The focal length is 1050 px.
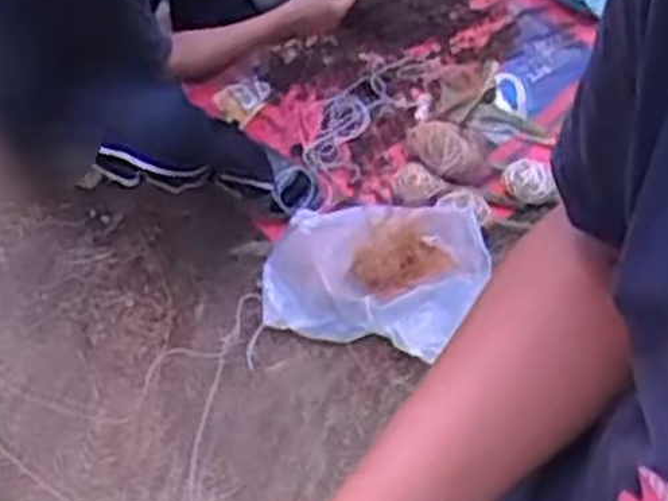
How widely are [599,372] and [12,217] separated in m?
1.428

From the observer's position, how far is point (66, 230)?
174.5 centimetres

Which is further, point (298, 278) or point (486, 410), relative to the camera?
point (298, 278)

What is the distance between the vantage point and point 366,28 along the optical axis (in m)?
1.885

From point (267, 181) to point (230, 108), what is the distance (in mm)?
238

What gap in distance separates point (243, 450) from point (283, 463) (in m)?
0.065

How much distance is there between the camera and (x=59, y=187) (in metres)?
1.736

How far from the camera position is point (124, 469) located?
1555 millimetres

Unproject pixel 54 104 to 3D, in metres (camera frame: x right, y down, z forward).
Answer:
(-0.399, -0.209, 1.520)

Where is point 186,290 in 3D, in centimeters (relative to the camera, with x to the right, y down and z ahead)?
(-23.8, 6.4, 169.8)

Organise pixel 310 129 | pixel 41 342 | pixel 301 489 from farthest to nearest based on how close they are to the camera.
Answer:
pixel 310 129 → pixel 41 342 → pixel 301 489

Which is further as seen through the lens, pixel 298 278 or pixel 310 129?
pixel 310 129

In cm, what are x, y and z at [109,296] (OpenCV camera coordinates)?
(-36.1, 7.5, 170.1)

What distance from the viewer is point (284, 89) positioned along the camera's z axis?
6.093ft

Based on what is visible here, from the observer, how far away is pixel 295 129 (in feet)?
5.962

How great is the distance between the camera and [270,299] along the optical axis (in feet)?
5.316

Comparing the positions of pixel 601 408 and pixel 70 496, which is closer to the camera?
pixel 601 408

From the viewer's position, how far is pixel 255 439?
156.1 centimetres

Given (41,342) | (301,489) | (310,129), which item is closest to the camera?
(301,489)

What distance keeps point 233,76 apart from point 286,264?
39.8 centimetres

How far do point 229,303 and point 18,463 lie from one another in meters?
0.398

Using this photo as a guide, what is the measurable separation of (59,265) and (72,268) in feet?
0.069

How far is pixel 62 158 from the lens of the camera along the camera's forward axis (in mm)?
1648
